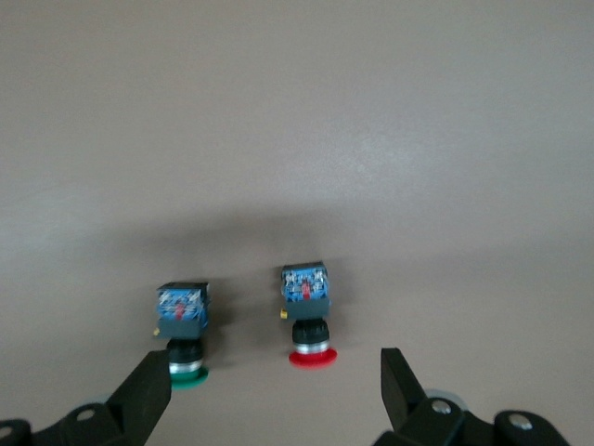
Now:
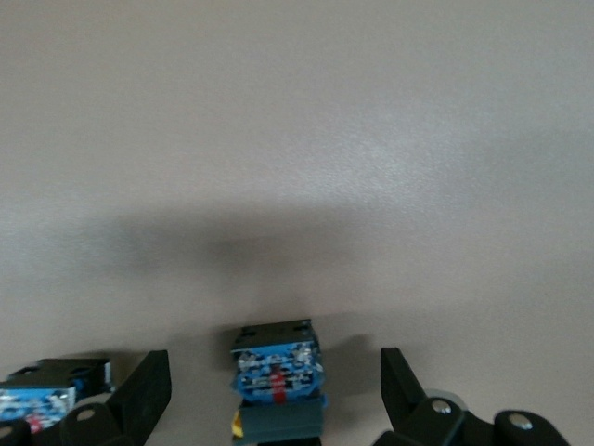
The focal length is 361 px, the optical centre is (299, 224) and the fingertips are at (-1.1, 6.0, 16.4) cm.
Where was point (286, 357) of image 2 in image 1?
[310, 276]
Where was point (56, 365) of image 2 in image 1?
[182, 283]
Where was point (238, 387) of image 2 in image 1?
[286, 291]
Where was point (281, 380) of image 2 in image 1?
[307, 288]
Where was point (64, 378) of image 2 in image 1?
[191, 287]
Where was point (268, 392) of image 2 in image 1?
[301, 294]
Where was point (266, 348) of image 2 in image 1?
[300, 271]
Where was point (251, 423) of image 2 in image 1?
[291, 310]
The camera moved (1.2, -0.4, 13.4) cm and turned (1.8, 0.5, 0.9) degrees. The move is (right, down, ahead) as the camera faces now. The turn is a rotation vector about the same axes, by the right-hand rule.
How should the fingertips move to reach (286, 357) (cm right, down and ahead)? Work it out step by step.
Match in image 1: (310, 276)
Lens distortion: small
Without the rotation = (310, 276) rotated by (-1.8, -0.5, -0.9) degrees = (308, 287)
Shift in y = 287 - 357 = -70 px
Pixels from centre = 287 - 224 = 63 px
Depth = (focal length * move down - pixels from centre * move ahead) / shift = (361 * (-0.4) - 63 * 13.4) / (-70) = (-144.4 - 844.2) / (-70) = -988.6 / (-70) = 14.1 cm
Right of the camera = (x - centre x) * depth / focal length = (286 - 299) * 14.1 / 361 = -0.5 cm
Down from the camera = (y - centre y) * depth / focal length = (357 - 224) * 14.1 / 361 = 5.2 cm
Offset = (right, down, depth) - fingertips = (-0.5, 5.2, 14.1) - (-1.1, 6.0, 16.4) = (0.6, -0.8, -2.3) cm
Between the fingers? maybe
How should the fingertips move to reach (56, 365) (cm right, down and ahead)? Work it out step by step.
Match in image 1: (182, 283)
Lens distortion: small
Without the rotation = (182, 283) rotated by (-1.8, -0.5, -0.9) degrees = (179, 297)
Shift in x = 179 - 56 = 123 px
Pixels from centre = 179 - 299 = -120 px
Depth = (focal length * move right - pixels from centre * move ahead) / shift = (361 * 1.2 - (-120) * 13.4) / 123 = (433.2 - (-1608)) / 123 = 2041.2 / 123 = 16.6 cm
Right of the camera: about -11.3 cm
Down from the camera: about 6.6 cm
Offset = (right, down, depth) - fingertips = (-11.3, 6.6, 16.6) - (-1.1, 6.0, 16.4) = (-10.2, 0.6, 0.2) cm
Between the fingers? no
